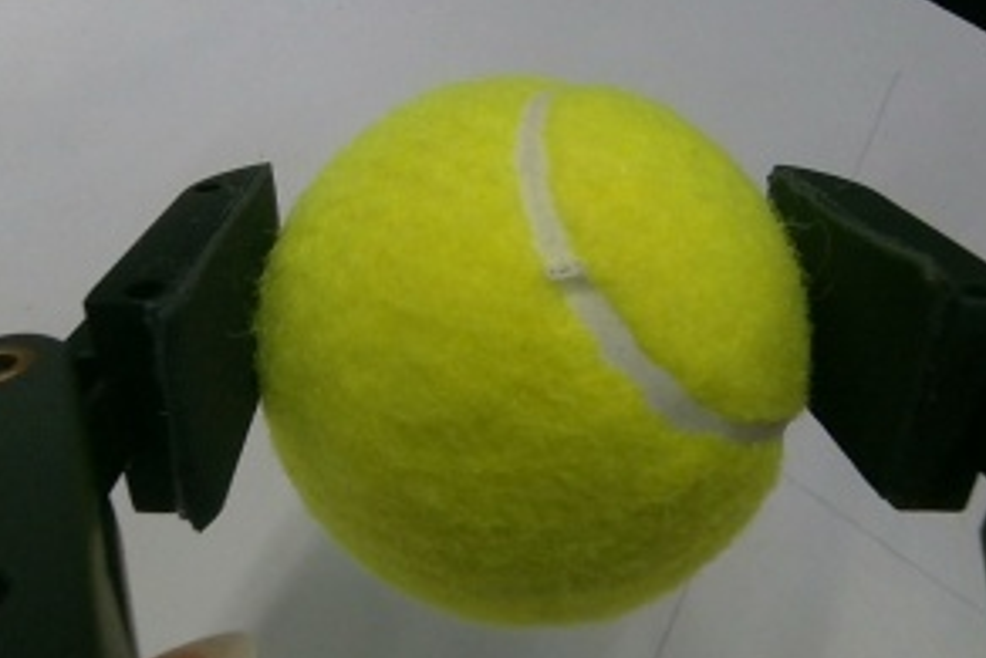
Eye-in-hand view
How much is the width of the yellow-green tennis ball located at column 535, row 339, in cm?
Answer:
6.3 centimeters
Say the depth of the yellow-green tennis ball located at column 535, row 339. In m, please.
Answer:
0.071 meters
